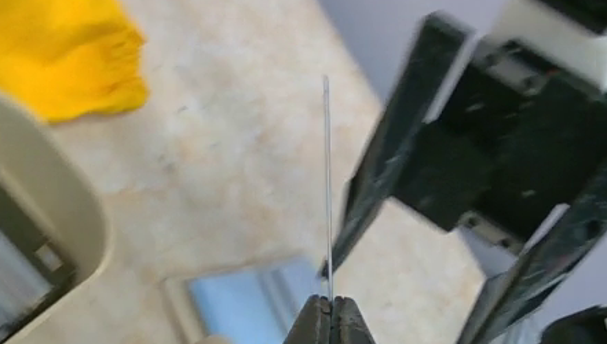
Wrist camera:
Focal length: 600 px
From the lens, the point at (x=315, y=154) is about 22.6 inches away.
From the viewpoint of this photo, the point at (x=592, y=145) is 10.0 inches away.
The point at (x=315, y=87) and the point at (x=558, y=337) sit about 13.8 inches from each other.
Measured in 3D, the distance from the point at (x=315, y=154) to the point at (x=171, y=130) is 7.3 inches.
